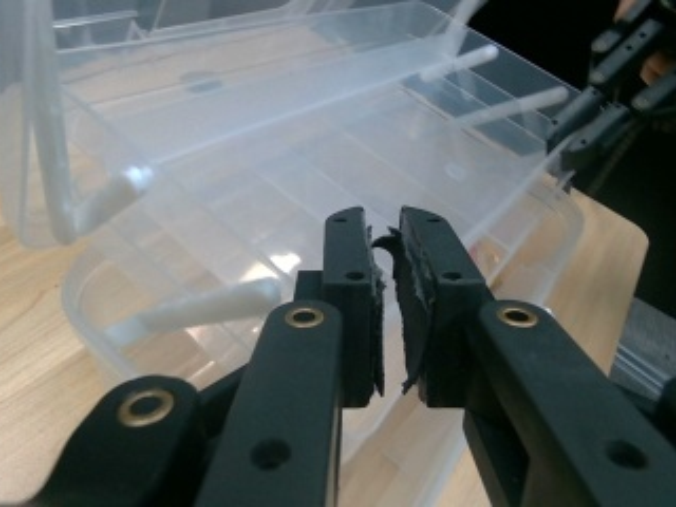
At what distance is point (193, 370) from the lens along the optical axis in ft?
0.983

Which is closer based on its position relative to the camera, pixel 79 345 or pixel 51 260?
pixel 79 345

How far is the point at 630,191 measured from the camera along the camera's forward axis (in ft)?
3.108

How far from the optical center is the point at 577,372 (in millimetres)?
59

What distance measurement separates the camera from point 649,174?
0.915 m

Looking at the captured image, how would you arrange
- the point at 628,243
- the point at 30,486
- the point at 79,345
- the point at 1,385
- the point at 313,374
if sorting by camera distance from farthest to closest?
the point at 628,243, the point at 79,345, the point at 1,385, the point at 30,486, the point at 313,374

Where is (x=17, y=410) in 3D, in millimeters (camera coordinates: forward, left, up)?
(261, 180, -89)

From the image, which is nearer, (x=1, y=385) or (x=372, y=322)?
(x=372, y=322)

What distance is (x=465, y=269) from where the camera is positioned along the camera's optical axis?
3.38 inches

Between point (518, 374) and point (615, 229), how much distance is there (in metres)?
0.573

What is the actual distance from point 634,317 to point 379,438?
56.94 inches

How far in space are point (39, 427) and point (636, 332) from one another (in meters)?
1.565

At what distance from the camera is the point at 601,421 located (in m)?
0.050

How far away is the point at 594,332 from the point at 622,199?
69.6 cm

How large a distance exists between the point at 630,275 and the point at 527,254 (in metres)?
0.133

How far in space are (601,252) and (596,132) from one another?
0.965 feet

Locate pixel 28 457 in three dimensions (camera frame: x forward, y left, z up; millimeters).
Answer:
(247, 165, -109)

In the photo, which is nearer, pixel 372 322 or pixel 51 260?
pixel 372 322

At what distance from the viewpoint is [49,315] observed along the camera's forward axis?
0.303 meters

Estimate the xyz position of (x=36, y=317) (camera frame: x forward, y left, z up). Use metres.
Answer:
(0.300, 0.195, -0.042)

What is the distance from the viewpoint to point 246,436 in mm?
50

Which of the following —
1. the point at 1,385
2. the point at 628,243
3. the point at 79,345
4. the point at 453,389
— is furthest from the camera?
the point at 628,243

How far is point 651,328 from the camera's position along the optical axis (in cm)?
140.6
